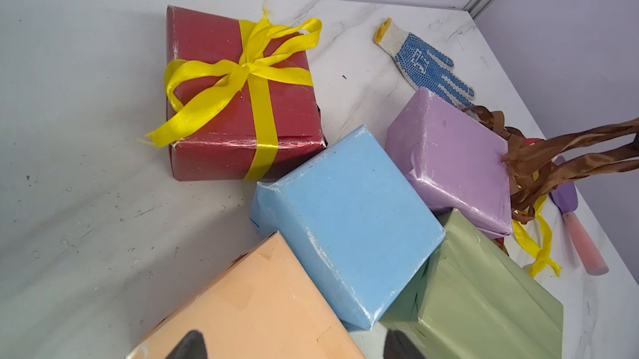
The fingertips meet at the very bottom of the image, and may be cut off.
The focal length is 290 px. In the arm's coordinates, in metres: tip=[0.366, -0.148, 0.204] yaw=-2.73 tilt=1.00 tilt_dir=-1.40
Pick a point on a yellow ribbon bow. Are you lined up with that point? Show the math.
Yellow ribbon bow: at (237, 79)
Where the gripper would land if lowered straight down: (237, 347)
Gap right in the picture ≈ -0.024 m
Gap up in the picture ≈ 0.188 m
Picture right, in the arm's axes = (cos(yaw), sin(yaw)) = (cos(-2.73), sin(-2.73)) = (-0.916, -0.400)
Picture up, in the arm's axes = (-sin(yaw), cos(yaw)) = (0.400, -0.916)
Move = gap right · picture right + gap up · picture up = -0.024 · (-0.916, -0.400) + 0.188 · (0.400, -0.916) = (0.097, -0.163) m
Goal = tip + move = (0.366, -0.148) + (0.097, -0.163) = (0.463, -0.311) m
Length of the move = √(0.097² + (-0.163)²) = 0.190 m
Lined up (within 0.02 m)? 0.190 ≥ 0.02, so no
